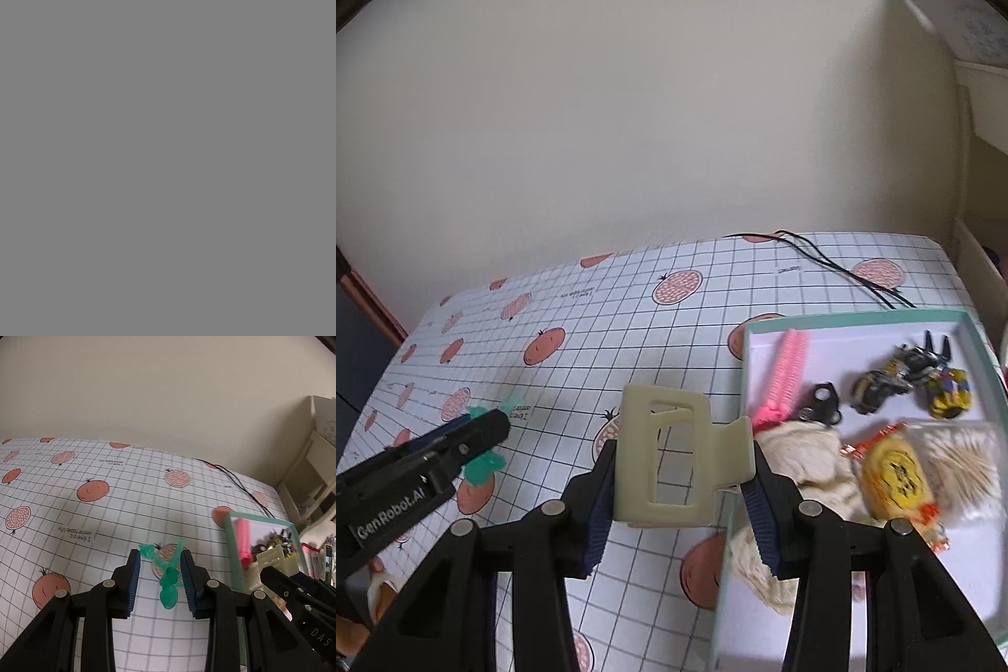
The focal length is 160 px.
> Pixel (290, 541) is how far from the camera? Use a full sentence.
Looking through the camera, pixel (290, 541) is about 10.9 inches away.
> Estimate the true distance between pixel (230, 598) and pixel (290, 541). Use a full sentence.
The segment joining pixel (230, 598) and pixel (290, 541) has a length of 13.1 inches.
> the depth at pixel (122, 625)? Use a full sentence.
Pixel (122, 625) has a depth from the camera of 6.3 inches.
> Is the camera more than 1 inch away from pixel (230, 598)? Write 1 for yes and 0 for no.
1
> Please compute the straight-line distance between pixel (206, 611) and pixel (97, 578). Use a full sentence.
Going straight from pixel (206, 611) to pixel (97, 578) covers 7.3 inches.
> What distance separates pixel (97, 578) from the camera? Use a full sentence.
The depth of pixel (97, 578) is 7.7 inches.
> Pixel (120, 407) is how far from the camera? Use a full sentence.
In camera coordinates, pixel (120, 407) has a depth of 16.4 inches.
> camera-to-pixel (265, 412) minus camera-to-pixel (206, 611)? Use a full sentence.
The depth offset of pixel (265, 412) relative to pixel (206, 611) is 12.0 inches.
